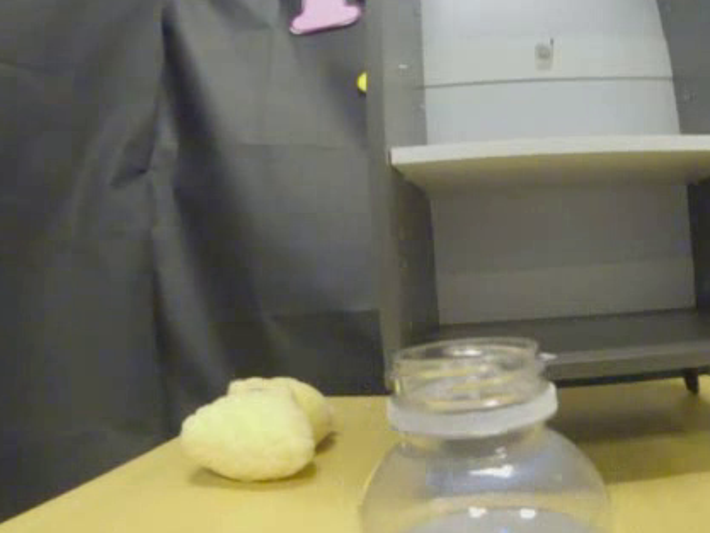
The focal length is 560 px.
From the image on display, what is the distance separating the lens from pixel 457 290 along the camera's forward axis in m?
0.72

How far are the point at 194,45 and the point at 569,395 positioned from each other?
4.023ft

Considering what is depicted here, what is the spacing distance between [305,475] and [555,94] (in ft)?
2.13

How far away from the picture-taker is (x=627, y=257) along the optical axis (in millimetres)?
668

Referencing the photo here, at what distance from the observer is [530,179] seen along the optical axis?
0.57 m

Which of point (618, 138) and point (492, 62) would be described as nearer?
point (618, 138)

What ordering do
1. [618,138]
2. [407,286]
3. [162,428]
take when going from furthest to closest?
[162,428], [407,286], [618,138]

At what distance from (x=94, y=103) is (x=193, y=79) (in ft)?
0.84

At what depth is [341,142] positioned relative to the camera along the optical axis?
1.13 meters

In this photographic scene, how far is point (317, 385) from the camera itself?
3.535 ft

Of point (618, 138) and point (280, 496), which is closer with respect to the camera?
point (618, 138)

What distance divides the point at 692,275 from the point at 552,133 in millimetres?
302

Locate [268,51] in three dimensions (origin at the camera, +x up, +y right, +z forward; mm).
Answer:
(580, -232, 1215)

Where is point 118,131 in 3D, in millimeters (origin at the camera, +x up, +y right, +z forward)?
(342, -552, 1129)

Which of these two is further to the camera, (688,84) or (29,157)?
(29,157)

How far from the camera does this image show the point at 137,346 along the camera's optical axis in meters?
1.09

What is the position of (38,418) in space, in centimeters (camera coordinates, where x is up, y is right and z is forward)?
(-29.4, -59.9, 84.6)

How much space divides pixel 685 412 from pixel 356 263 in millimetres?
689

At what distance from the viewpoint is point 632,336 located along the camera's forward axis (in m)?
0.50

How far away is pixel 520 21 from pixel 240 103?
69.3 cm

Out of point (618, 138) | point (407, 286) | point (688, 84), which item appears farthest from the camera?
point (688, 84)

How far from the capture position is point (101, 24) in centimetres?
107.3

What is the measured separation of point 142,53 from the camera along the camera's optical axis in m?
1.20
